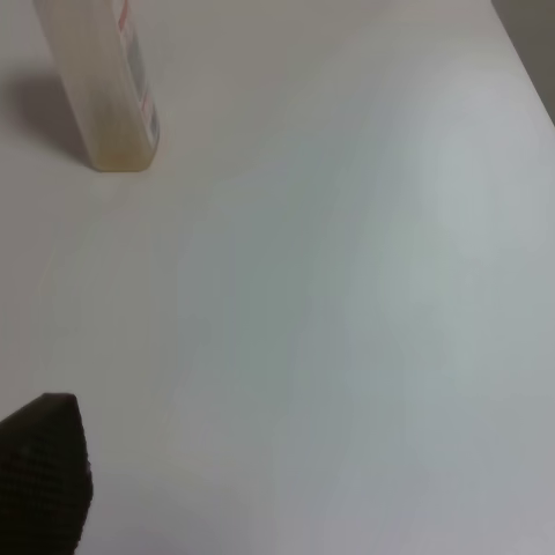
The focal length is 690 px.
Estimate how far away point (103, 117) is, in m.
0.444
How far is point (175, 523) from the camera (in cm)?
32.4
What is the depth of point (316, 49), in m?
0.585
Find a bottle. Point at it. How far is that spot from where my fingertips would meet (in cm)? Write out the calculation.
Where the fingertips would meet: pixel (385, 460), depth: about 12.0 cm
Bottle: pixel (102, 84), depth: about 42.6 cm
Ahead = object depth - fingertip depth = 42.6 - 12.0 = 30.6 cm
Right of the fingertips: about -16.0 cm
Down from the fingertips: about -15.0 cm
Total distance = sqrt(ahead^2 + right^2 + down^2) = sqrt(30.6^2 + (-16.0)^2 + (-15.0)^2) = 37.6 cm
